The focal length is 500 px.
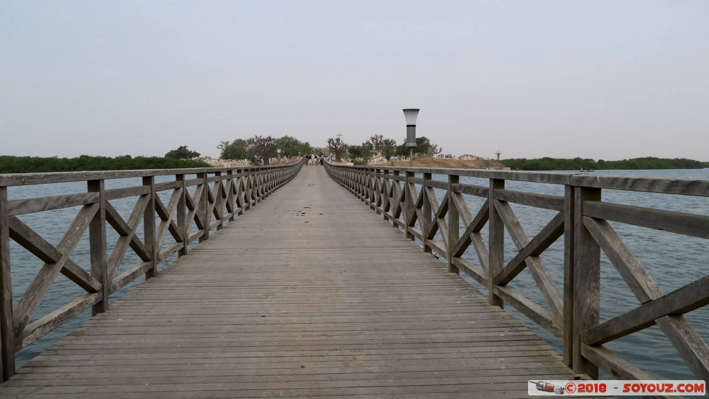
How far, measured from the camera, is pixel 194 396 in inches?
102

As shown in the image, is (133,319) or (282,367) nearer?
(282,367)

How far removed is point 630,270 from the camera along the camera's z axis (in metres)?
2.27

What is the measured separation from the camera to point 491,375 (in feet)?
9.30

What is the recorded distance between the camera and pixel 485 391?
8.66ft

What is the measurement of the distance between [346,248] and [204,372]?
4.18 meters

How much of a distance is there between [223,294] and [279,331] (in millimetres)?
1242

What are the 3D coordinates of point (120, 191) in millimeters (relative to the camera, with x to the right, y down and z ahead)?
(-2063, -68, 4422)

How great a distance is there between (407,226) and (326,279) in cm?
274

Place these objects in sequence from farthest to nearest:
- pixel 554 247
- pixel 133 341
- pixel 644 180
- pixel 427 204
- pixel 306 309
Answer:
pixel 554 247 > pixel 427 204 > pixel 306 309 > pixel 133 341 > pixel 644 180

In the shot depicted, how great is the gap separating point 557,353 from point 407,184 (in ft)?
14.9

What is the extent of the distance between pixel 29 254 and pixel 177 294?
11.6 meters

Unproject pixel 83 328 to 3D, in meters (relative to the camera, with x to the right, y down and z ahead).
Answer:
(-1.98, 0.95, 3.66)

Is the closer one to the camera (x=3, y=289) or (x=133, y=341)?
(x=3, y=289)

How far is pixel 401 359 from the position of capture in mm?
3053

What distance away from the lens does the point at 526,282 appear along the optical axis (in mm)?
9492

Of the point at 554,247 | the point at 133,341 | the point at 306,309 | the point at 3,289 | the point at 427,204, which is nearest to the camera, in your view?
the point at 3,289

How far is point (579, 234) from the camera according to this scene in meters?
2.74

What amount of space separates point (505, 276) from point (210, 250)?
4.31 meters

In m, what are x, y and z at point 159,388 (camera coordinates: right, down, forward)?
(-1.04, 1.01, 2.68)

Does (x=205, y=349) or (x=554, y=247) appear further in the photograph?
(x=554, y=247)

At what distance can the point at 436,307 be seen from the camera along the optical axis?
4.14 meters

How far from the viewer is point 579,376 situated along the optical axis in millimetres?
2791
